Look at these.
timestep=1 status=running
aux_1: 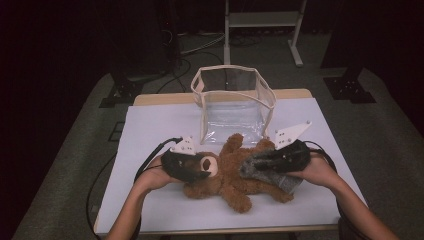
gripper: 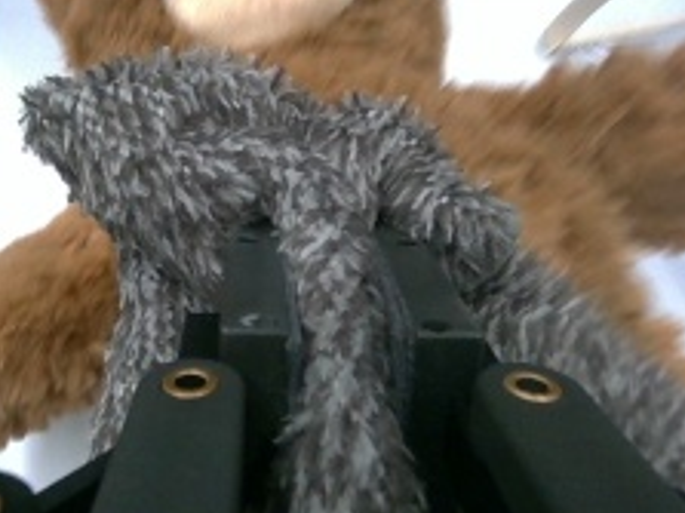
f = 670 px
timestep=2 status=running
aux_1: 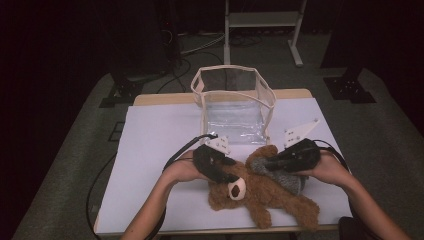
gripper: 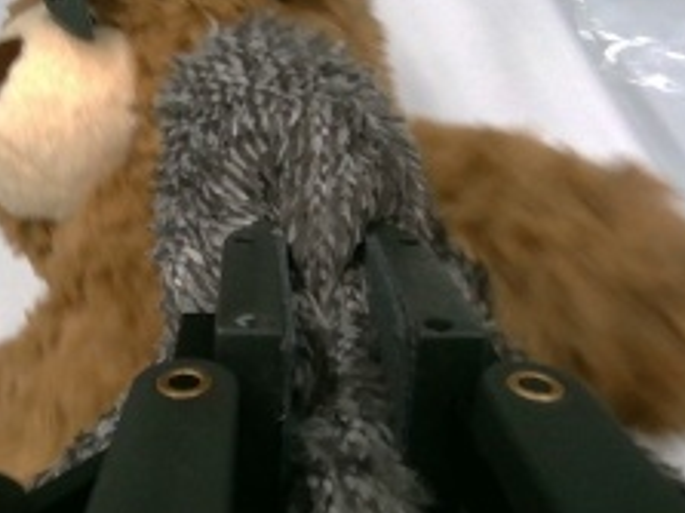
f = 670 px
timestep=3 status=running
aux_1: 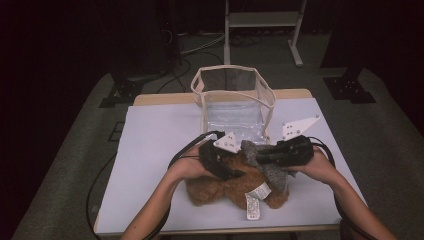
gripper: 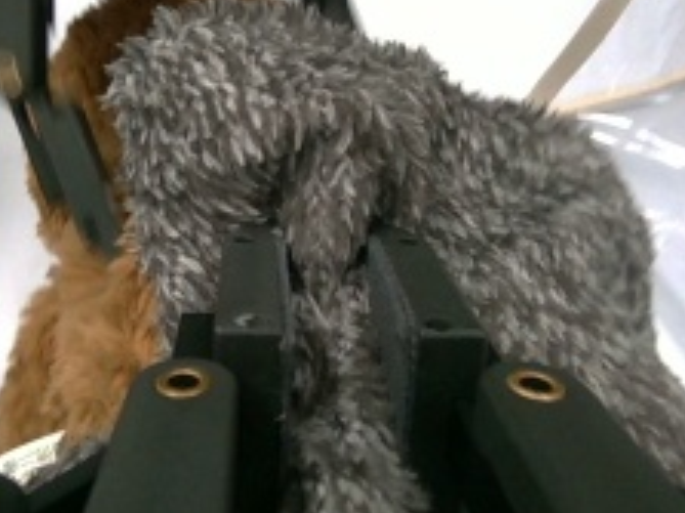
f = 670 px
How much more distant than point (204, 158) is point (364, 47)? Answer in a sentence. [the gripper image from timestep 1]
The front-to-back separation from point (204, 158) back to point (364, 47) is 10.2 centimetres.
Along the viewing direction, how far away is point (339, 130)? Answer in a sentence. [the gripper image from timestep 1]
Seen from the camera, point (339, 130) lies at a depth of 11.3 centimetres.
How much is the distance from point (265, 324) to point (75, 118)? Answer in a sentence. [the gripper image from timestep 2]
The distance separating point (265, 324) and point (75, 118) is roughly 10.6 centimetres.
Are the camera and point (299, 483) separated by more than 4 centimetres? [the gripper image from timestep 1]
Yes
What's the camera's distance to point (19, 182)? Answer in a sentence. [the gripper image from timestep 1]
Point (19, 182) sits 26.4 centimetres from the camera.
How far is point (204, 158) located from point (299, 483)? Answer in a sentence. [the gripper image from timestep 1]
Measured point to point, point (204, 158) and point (299, 483) are 4.9 centimetres apart.
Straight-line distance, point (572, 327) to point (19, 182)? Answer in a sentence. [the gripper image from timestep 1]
distance from point (572, 327) to point (19, 182) is roughly 24.0 centimetres
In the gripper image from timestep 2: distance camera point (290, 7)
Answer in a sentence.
Point (290, 7) sits 17.3 centimetres from the camera.
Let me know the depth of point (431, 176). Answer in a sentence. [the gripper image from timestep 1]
Point (431, 176) is at a depth of 10.3 centimetres.
